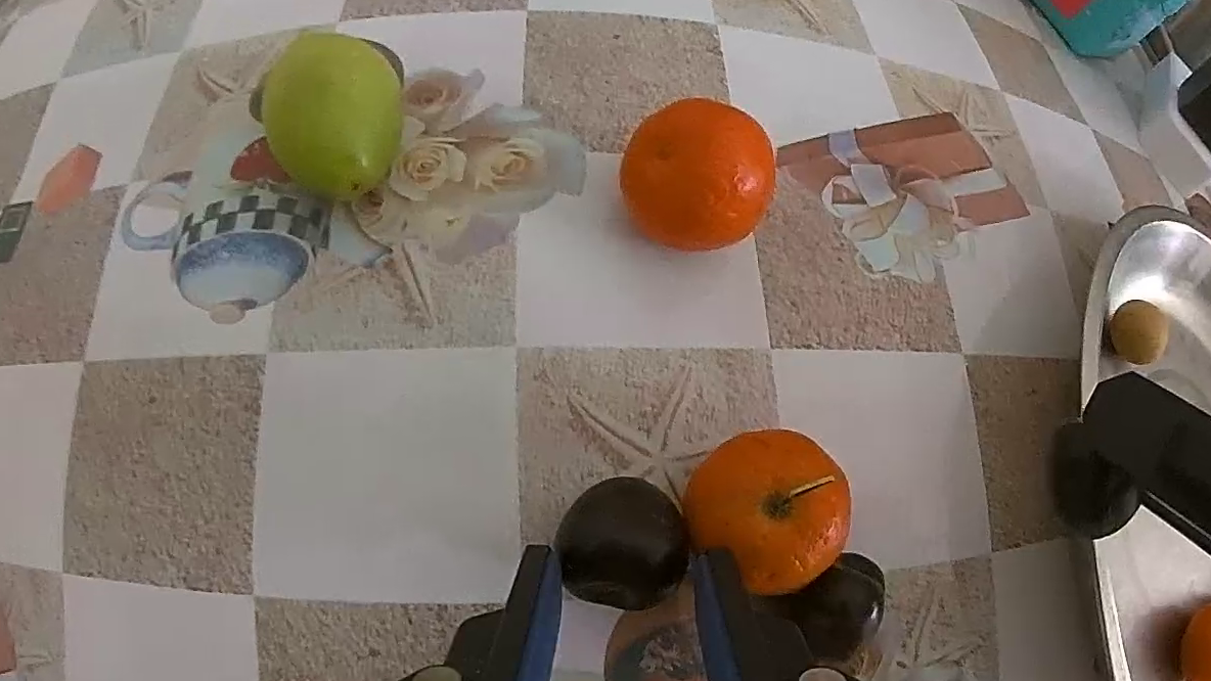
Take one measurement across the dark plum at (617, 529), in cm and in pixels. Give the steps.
Physical size ≈ 2.9 cm
Edge pixels: (604, 479), (640, 609)
Size in the image = √((640 - 604)² + (609 - 479)²) = 135 px
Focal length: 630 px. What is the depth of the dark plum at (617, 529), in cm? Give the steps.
Depth = focal length · physical size / size in the image = 630 · 2.9 / 135 = 13.5 cm
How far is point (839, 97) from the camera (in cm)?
19.4
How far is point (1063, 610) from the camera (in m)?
0.157
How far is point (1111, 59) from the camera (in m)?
0.261
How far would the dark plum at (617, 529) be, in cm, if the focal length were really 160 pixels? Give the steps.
Depth = focal length · physical size / size in the image = 160 · 2.9 / 135 = 3.4 cm
